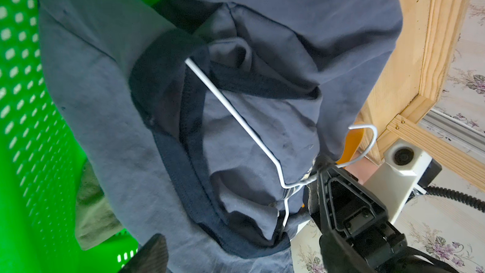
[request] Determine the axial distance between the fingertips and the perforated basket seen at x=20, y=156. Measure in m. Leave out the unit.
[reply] 0.017
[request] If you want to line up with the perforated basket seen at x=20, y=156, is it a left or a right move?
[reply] left
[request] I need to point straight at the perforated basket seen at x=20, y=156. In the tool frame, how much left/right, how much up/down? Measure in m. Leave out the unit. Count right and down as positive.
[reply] (-0.105, -0.033)
